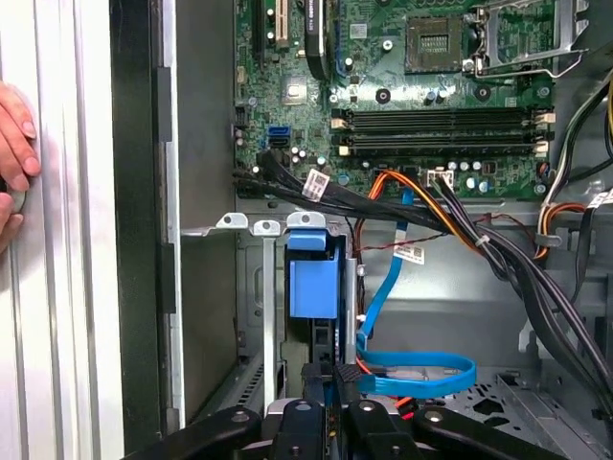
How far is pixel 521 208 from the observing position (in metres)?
0.298

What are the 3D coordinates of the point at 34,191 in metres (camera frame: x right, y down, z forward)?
(-0.264, -0.043, 0.367)

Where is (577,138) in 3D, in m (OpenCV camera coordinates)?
(0.211, -0.075, 0.291)

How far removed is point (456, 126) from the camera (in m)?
0.287

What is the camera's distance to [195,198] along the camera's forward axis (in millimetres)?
211

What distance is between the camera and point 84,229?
36.3 centimetres

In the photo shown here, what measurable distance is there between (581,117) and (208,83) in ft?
0.876

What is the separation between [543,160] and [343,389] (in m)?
0.253

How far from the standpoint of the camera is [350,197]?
9.59 inches

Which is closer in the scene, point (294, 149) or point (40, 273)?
point (294, 149)

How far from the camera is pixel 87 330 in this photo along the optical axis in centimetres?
36.7

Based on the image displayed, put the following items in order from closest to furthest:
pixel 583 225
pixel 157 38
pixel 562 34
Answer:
pixel 157 38 < pixel 583 225 < pixel 562 34

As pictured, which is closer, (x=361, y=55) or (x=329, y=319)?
(x=329, y=319)

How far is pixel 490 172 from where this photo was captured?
0.288 m

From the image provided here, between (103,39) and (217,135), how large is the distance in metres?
0.182

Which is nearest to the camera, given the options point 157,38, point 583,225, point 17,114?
point 157,38

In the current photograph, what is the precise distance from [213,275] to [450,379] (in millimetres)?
169

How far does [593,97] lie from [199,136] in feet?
0.915

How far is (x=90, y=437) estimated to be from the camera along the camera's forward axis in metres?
0.372

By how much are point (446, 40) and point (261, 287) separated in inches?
9.85

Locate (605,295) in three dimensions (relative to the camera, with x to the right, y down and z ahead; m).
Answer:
(0.231, 0.046, 0.288)

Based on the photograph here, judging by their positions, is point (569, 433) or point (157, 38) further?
point (569, 433)

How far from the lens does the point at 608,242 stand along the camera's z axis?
21.8cm
